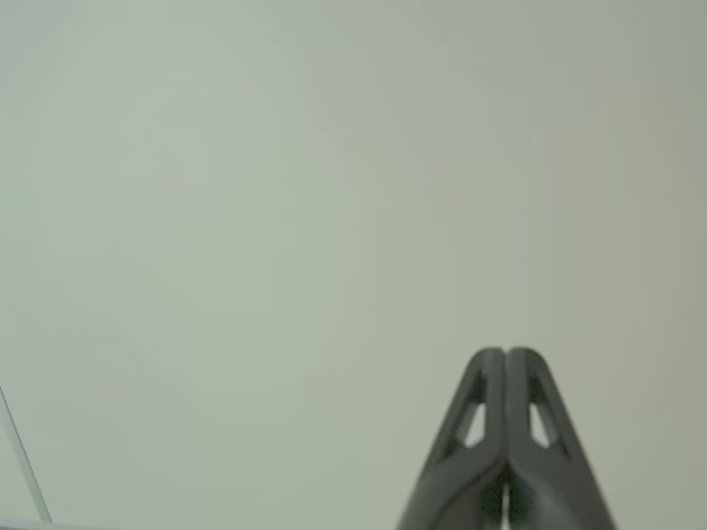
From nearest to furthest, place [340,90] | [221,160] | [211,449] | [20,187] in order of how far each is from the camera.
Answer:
[340,90] → [221,160] → [20,187] → [211,449]

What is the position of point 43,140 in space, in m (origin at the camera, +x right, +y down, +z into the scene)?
(-0.335, -0.134, 0.799)

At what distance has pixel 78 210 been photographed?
2.711 ft

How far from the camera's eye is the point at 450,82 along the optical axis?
25.89 inches

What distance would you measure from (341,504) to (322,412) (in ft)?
0.56

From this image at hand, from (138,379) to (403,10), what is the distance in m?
0.59

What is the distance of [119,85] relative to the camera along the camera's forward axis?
74.9cm

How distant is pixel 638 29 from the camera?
589 mm

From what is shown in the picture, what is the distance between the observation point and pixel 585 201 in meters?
0.67

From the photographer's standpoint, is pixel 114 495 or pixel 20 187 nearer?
pixel 20 187

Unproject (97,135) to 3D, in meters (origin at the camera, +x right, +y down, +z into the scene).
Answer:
(-0.273, -0.139, 0.780)

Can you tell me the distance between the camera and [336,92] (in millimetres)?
692

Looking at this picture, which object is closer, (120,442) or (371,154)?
(371,154)

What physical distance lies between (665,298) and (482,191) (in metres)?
0.26

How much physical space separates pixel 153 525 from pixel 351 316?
0.52 m

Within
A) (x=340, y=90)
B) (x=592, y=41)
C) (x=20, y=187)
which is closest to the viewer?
(x=592, y=41)

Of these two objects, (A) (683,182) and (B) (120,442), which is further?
(B) (120,442)

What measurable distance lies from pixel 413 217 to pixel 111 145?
1.120 feet

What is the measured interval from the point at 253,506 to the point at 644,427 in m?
0.60

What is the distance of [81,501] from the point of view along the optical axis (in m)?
1.04

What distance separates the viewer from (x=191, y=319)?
0.85 m

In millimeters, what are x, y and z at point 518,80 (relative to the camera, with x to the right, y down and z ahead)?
(168, -193, 638)

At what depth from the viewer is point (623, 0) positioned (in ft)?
1.91
